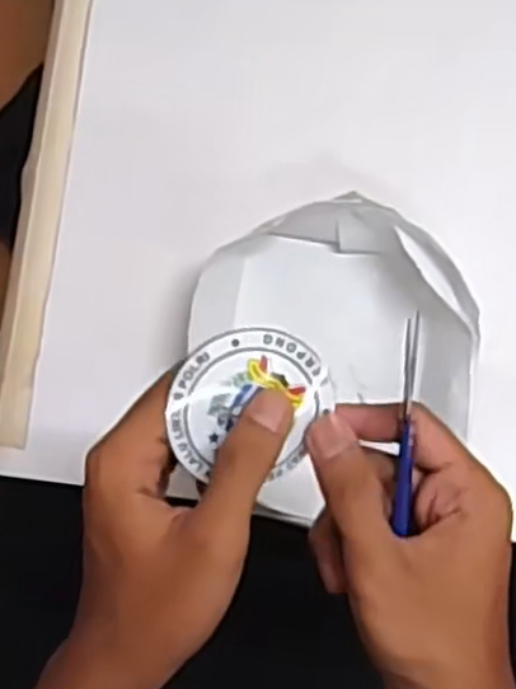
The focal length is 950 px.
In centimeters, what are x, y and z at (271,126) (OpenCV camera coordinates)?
(0.8, -14.5, 64.7)

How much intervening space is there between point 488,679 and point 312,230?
303mm

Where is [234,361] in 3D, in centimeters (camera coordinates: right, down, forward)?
(-1.0, 0.7, 37.2)

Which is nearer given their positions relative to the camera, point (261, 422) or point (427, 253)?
point (261, 422)

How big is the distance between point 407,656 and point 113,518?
124mm

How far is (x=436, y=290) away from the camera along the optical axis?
0.554 metres

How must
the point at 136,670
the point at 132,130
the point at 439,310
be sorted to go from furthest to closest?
1. the point at 132,130
2. the point at 439,310
3. the point at 136,670

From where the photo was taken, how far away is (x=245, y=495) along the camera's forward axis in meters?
0.361

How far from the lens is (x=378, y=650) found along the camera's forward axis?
0.362 metres

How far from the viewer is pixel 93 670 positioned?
0.360 m

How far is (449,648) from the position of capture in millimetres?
364

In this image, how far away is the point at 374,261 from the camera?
60.1cm

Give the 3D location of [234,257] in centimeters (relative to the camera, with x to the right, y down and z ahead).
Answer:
(-1.5, -5.4, 60.0)

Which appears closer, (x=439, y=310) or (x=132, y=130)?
(x=439, y=310)

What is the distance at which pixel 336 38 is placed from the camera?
0.655 meters

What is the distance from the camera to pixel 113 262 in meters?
0.616

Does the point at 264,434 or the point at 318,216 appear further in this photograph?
the point at 318,216

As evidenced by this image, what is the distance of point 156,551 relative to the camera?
35.8 centimetres

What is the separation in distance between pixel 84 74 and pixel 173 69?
0.193ft

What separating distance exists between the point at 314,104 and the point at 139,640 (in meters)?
0.408

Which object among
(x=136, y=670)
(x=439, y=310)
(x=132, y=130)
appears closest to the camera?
(x=136, y=670)

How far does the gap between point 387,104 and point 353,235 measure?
11.3cm

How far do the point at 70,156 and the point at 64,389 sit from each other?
0.152m
